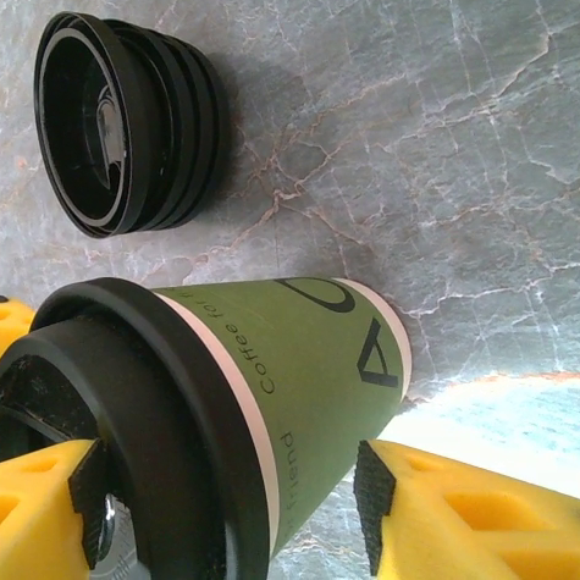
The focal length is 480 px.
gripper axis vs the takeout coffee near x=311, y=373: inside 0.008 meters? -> no
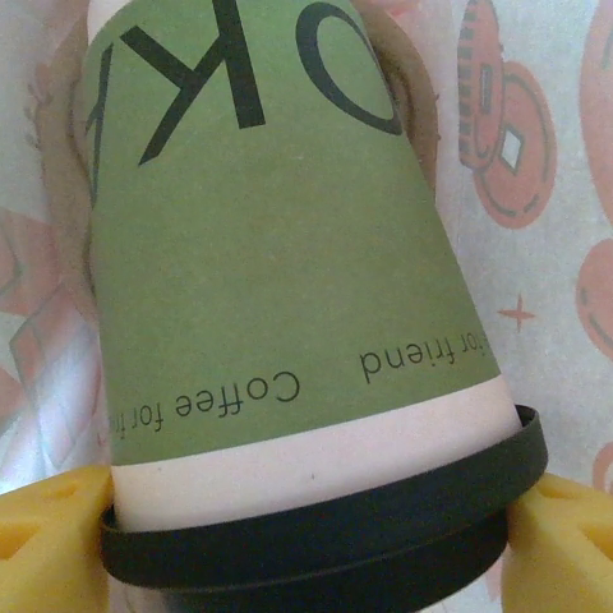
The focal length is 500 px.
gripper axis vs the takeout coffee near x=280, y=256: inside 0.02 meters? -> no
